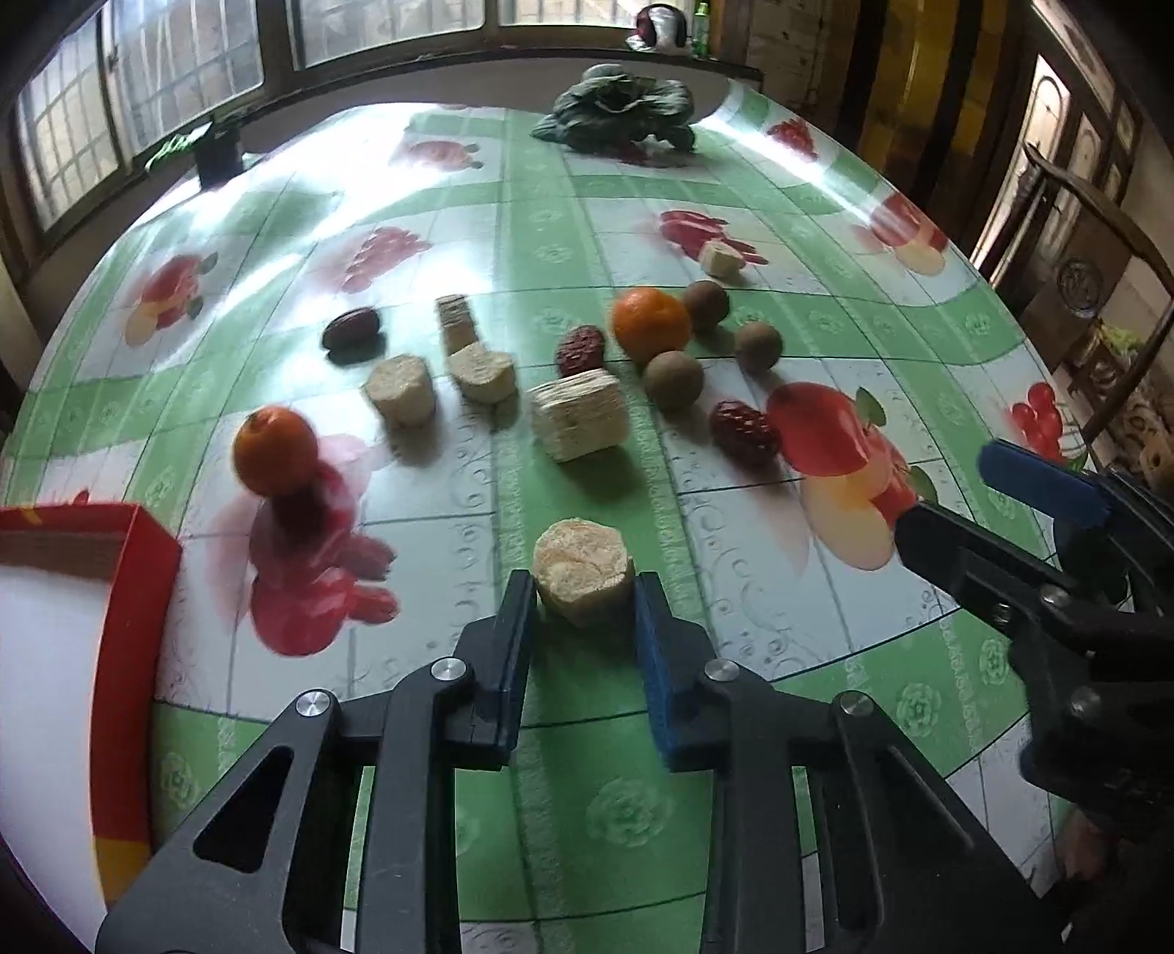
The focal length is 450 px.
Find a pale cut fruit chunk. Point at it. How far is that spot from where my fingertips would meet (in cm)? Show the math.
Where the fingertips would meet: at (580, 597), depth ~ 13.1 cm
Pale cut fruit chunk: at (582, 571), depth ~ 11.7 cm
Forward = object depth - fingertip depth = 11.7 - 13.1 = -1.4 cm
Right of the fingertips ~ 0.1 cm
Down from the fingertips ~ -1.1 cm
Straight-line distance = sqrt(forward**2 + right**2 + down**2) = sqrt((-1.4)**2 + 0.1**2 + (-1.1)**2) = 1.8 cm
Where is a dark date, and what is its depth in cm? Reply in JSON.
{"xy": [351, 329], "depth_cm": 18.3}
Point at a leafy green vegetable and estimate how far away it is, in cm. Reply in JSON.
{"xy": [619, 111], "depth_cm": 34.3}
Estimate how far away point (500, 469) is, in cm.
15.5
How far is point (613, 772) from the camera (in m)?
0.102
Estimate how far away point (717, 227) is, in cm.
27.8
